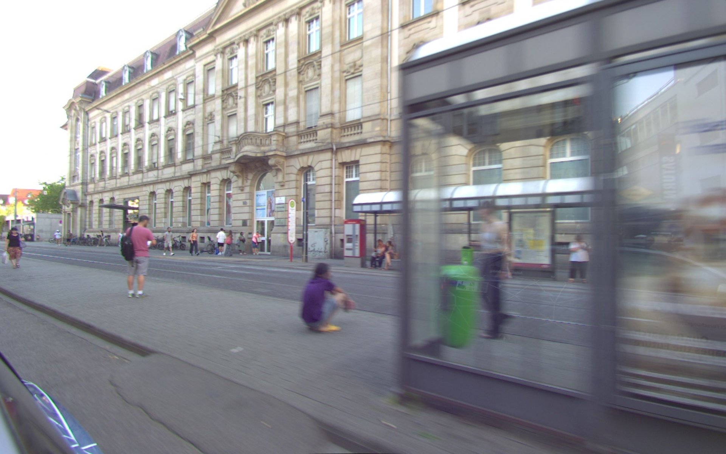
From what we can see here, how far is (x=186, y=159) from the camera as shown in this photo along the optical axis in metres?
34.1

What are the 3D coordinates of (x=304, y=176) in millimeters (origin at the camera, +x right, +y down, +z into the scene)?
(-3308, -3033, 23878)

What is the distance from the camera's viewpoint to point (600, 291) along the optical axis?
9200 millimetres

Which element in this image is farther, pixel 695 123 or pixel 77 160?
pixel 77 160

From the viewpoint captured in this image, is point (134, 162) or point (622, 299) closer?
point (622, 299)

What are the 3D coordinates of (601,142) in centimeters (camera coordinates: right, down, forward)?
(138, -46, 214)

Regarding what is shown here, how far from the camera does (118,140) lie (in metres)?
43.1

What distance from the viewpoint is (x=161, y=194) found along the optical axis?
36.2 meters

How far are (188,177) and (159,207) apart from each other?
20.7 ft

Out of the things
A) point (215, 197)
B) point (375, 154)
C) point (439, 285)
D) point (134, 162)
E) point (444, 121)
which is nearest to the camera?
point (444, 121)

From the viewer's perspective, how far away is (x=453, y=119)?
270cm

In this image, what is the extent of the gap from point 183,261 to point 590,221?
21884mm

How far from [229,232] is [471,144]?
15036 millimetres

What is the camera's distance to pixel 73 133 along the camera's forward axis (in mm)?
51829

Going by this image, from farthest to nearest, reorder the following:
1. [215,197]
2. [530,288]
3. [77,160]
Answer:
[77,160] → [215,197] → [530,288]

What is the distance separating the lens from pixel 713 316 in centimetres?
683

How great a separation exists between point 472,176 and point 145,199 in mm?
33856

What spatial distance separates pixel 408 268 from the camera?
13.9m

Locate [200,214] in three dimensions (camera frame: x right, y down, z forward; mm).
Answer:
(-12819, -875, 30930)

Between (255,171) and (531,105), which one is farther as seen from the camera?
(255,171)

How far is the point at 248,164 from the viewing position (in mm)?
26345

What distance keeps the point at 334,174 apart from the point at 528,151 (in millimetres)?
10374

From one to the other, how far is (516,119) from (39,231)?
263 ft
